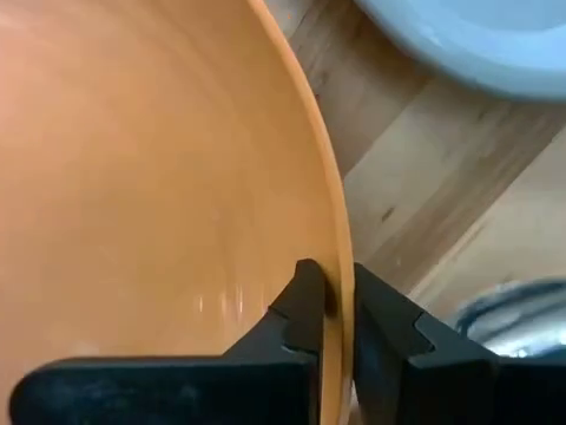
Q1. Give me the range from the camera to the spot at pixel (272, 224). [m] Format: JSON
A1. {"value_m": 0.117}

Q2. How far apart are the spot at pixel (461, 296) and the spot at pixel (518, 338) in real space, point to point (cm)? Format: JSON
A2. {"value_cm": 2.3}

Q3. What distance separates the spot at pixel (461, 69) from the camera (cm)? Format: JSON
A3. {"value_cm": 10.6}

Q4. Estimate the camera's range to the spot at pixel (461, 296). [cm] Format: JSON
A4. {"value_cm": 13.1}

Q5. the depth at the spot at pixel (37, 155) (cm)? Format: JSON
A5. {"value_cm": 12.3}

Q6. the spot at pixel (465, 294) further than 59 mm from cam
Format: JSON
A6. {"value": true}

